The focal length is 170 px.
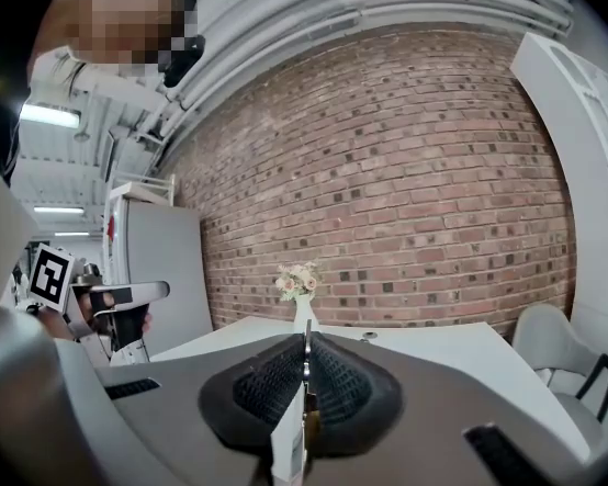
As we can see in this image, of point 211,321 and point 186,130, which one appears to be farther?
point 186,130

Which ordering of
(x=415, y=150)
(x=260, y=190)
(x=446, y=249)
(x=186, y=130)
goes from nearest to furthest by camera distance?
(x=446, y=249)
(x=415, y=150)
(x=260, y=190)
(x=186, y=130)

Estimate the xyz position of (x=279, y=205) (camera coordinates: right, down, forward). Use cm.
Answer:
(-13.7, -20.8, 90.6)

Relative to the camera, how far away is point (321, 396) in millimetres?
79

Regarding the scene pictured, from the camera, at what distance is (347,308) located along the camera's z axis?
2.370ft

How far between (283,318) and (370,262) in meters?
0.57

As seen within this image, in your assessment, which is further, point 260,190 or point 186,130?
point 186,130

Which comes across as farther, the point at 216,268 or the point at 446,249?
the point at 216,268

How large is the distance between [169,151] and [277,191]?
224.0 centimetres

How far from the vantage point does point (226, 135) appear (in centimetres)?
117.6

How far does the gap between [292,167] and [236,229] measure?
21.36 inches

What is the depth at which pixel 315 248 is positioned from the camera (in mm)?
804

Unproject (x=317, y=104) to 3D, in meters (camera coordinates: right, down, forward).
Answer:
(0.080, -0.812, 0.813)

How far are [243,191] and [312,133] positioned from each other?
1.851 feet

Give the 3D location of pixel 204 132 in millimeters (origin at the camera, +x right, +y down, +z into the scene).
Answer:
(-1002, -1134, 1362)

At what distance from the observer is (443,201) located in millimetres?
554

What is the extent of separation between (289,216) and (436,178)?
2.352ft

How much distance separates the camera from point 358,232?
71.2 centimetres

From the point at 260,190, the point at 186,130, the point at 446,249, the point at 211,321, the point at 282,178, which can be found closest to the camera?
the point at 446,249

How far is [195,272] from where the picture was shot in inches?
42.15

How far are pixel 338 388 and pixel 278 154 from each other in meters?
1.06

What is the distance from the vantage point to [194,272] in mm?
1063

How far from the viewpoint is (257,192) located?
3.233 feet
